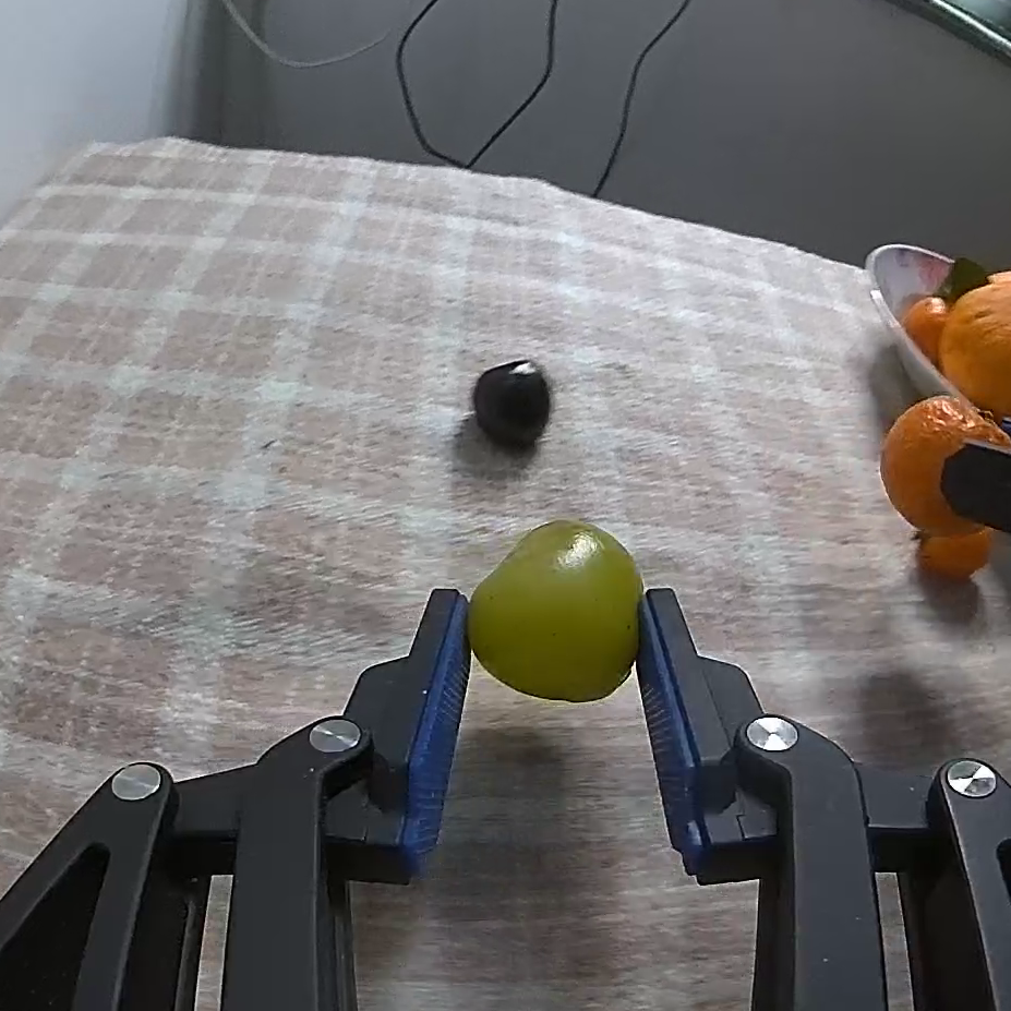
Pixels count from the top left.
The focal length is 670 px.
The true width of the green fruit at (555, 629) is 28 mm.
